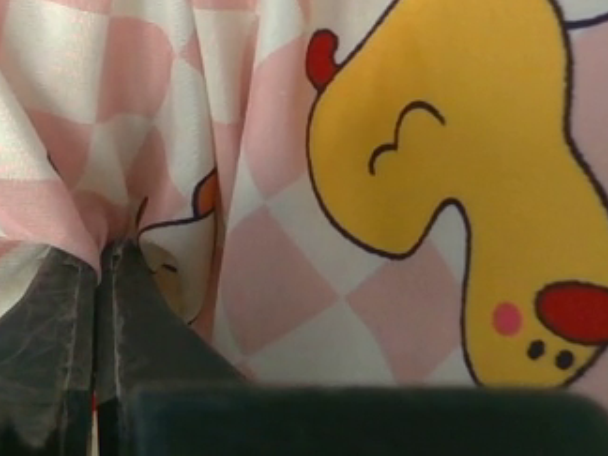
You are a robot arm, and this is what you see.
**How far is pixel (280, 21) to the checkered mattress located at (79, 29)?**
Just about 3.0 cm.

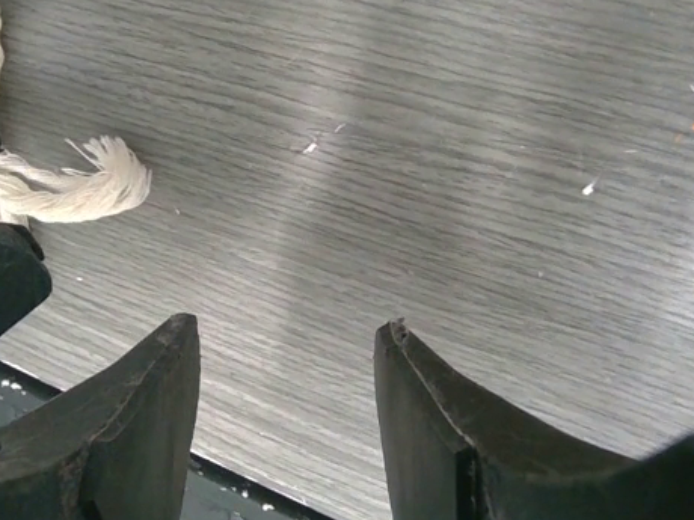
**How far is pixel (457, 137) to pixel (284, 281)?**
Just about 6.8 cm.

